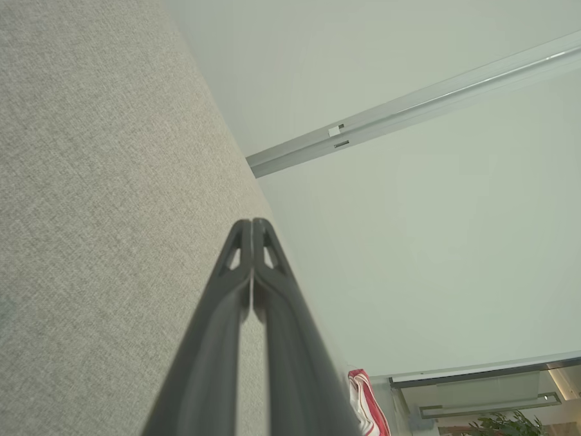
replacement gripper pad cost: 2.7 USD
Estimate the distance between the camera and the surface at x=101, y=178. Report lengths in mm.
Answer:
173
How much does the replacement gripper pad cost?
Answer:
The replacement gripper pad costs 2.7 USD.
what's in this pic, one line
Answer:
A closed dark gripper in front of a grey textured surface and pale panels, with a red and white striped item and some greenery at the lower right.
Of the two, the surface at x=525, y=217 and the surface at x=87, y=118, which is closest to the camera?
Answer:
surface at x=87, y=118
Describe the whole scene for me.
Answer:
The view is tilted, with a grey woven-textured surface on the left and large plain pale panels on the right, split by a metallic strip. A dark two-fingered gripper comes up from the bottom with its tips together. In the lower right there's a red and white striped item, some green leaves and a framed opening.
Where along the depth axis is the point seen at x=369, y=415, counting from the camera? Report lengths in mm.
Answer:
555
